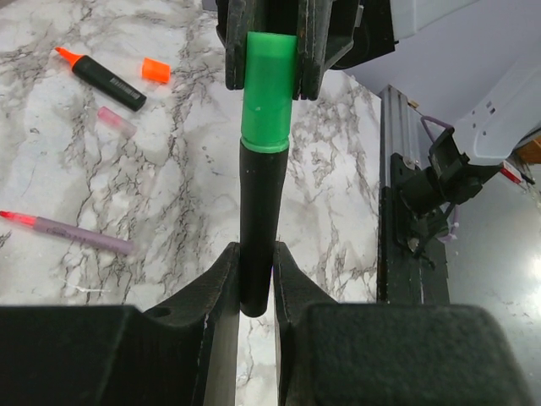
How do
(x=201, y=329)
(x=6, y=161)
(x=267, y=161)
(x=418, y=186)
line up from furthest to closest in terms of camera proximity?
(x=418, y=186) > (x=6, y=161) > (x=267, y=161) > (x=201, y=329)

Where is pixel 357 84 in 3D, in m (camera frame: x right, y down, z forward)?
(0.173, -0.253, 0.681)

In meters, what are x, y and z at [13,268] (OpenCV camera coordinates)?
(-0.198, 0.047, 0.249)

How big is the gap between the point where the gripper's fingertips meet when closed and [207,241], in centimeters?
20.4

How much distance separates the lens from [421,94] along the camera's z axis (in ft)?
2.42

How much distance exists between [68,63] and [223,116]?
0.596 ft

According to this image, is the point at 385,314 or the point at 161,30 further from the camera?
the point at 161,30

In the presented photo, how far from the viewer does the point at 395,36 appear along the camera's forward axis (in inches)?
9.89

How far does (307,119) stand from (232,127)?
0.15 metres

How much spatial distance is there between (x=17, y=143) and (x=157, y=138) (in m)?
0.13

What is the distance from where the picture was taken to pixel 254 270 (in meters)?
0.13

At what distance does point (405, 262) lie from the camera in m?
0.48

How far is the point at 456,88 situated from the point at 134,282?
74.3cm

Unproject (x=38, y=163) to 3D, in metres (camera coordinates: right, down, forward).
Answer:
(-0.210, -0.039, 0.294)

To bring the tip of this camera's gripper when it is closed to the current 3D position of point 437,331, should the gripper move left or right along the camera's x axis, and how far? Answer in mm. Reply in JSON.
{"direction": "right", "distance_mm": 23}

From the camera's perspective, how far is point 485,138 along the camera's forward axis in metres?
0.39

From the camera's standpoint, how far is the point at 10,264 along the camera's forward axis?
24.9cm

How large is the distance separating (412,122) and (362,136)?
0.21 m

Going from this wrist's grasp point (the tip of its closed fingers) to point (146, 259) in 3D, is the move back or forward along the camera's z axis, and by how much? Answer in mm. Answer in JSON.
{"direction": "forward", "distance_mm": 154}

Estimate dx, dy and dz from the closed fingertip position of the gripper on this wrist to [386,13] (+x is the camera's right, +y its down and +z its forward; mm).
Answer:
(88, -158, 86)

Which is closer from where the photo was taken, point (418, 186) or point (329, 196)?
point (329, 196)

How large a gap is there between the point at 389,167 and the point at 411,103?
264 millimetres

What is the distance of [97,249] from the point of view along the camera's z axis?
285 millimetres

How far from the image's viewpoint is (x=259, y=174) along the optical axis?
110mm

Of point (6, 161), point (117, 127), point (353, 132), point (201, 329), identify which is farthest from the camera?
point (353, 132)

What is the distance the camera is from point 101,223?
298mm

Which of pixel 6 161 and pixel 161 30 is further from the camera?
pixel 161 30
